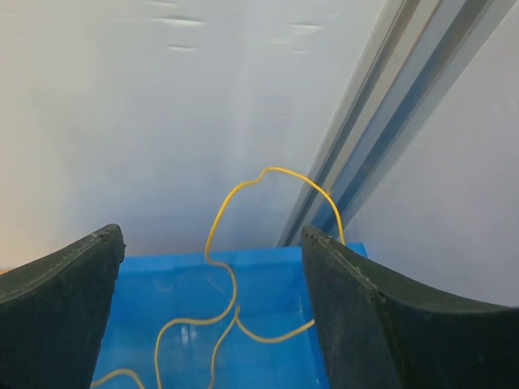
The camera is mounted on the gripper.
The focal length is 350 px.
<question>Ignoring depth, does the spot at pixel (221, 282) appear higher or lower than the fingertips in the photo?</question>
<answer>Lower</answer>
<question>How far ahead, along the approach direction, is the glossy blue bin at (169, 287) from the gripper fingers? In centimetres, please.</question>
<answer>About 1.9 cm</answer>
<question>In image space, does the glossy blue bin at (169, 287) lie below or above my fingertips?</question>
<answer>Below</answer>
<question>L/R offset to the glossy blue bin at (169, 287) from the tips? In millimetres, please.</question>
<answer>Left 31 mm</answer>
